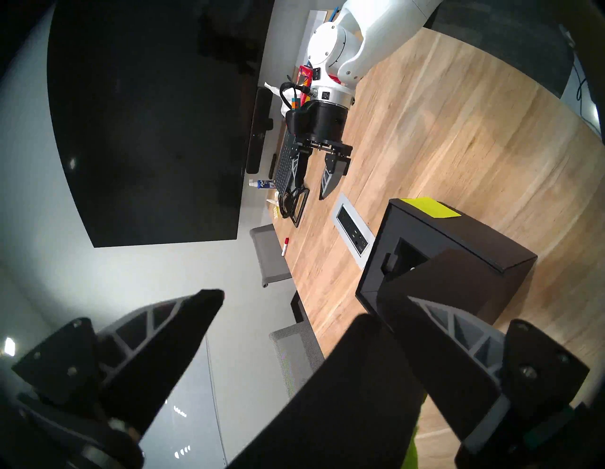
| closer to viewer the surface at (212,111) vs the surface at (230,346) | the surface at (212,111) |
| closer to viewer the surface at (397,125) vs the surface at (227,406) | the surface at (397,125) |
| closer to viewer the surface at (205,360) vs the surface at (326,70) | the surface at (326,70) |
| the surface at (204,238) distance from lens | 5.2 ft |
